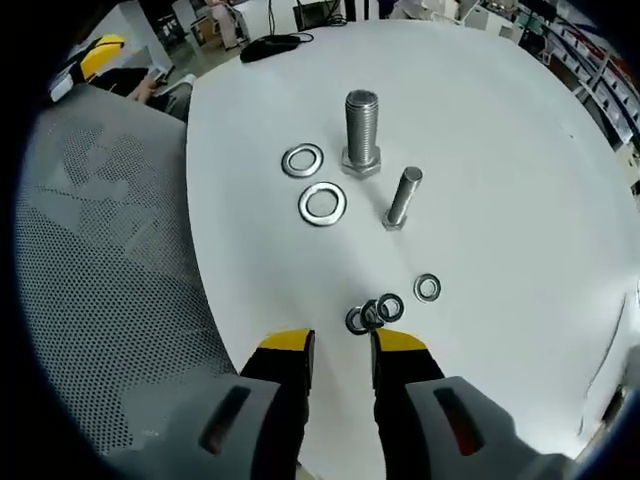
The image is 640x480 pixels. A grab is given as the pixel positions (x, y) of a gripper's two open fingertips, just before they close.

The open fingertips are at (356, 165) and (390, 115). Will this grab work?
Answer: Yes

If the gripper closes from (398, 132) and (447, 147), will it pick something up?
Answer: No

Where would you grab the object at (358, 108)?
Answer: [[336, 128], [388, 136]]

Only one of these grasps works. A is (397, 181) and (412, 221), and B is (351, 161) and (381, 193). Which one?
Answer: A

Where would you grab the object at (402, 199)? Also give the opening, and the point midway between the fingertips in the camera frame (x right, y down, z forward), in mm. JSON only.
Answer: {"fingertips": [[382, 182], [417, 224]], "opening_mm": 33, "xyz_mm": [38, -21, 118]}

